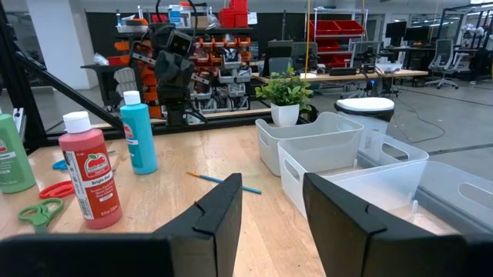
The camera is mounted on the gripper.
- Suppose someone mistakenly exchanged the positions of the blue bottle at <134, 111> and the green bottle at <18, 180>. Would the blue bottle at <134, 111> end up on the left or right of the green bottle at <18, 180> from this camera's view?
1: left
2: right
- 1: left
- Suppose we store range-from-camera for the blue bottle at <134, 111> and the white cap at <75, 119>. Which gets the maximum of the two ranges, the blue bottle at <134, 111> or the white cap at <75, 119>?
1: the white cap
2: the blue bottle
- 2: the blue bottle
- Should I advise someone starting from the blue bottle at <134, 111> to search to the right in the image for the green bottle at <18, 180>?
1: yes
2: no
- 2: no
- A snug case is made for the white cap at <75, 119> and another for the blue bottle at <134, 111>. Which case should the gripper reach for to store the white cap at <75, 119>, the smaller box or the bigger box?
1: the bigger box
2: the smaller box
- 2: the smaller box
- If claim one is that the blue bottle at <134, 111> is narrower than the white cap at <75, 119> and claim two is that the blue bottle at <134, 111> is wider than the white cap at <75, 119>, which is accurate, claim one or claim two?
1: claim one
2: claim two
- 2: claim two
